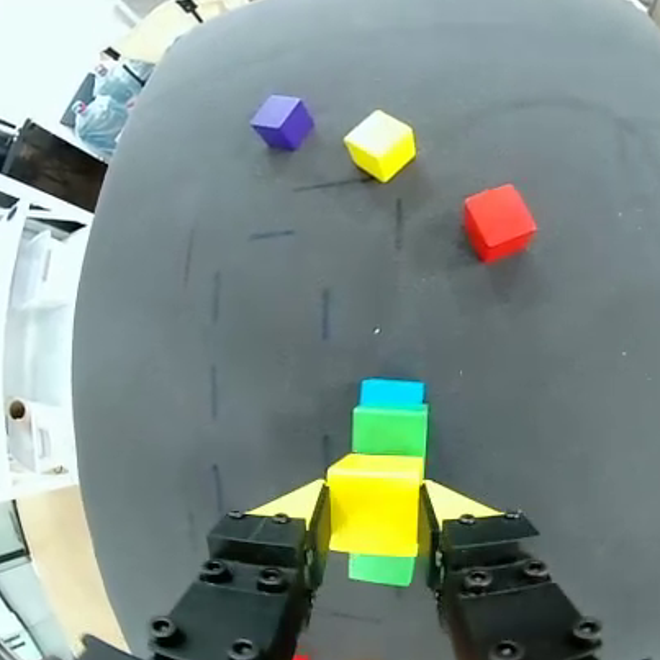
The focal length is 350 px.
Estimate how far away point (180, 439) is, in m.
0.227
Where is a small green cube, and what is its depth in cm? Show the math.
Location: (384, 429)
Endpoints: (352, 430), (426, 430)
Apparent size = 426 - 352 = 74 px
Physical size ≈ 3.0 cm
Depth = focal length · physical size / apparent size = 350 · 3.0 / 74 = 14.2 cm
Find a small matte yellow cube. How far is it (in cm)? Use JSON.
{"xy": [380, 143], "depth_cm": 17.6}
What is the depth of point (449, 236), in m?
0.196
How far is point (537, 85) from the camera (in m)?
0.187
